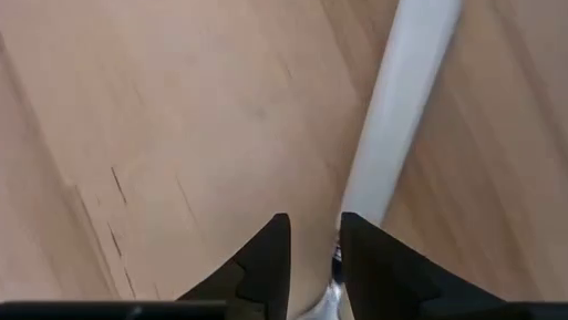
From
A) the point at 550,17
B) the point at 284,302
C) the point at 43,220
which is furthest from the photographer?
the point at 43,220

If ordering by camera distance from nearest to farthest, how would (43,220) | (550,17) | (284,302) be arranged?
(284,302), (550,17), (43,220)

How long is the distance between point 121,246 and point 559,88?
0.516 ft

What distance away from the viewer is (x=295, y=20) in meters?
0.121

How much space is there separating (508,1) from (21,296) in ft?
0.668

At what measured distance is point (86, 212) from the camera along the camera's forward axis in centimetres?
13.4

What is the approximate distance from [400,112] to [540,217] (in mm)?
56

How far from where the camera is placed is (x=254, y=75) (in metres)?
0.124

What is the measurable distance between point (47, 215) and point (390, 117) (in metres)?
0.131

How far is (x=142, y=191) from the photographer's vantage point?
0.131 m

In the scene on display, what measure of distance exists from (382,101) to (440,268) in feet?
0.189

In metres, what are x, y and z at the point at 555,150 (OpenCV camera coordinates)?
(0.085, -0.003, 0.112)

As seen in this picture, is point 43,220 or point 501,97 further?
point 43,220

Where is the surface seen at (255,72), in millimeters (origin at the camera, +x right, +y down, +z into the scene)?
(-10, -30, 124)

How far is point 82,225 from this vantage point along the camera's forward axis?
135 mm

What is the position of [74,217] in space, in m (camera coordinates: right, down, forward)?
(-0.079, 0.022, 0.135)

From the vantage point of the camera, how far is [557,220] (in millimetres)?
112

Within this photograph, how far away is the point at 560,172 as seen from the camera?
11.2 centimetres

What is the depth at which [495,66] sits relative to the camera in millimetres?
113

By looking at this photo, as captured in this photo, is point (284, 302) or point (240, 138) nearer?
point (284, 302)

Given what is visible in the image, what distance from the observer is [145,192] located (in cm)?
13.1

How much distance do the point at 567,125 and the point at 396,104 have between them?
2.11 inches

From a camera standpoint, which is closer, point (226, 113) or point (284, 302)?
point (284, 302)
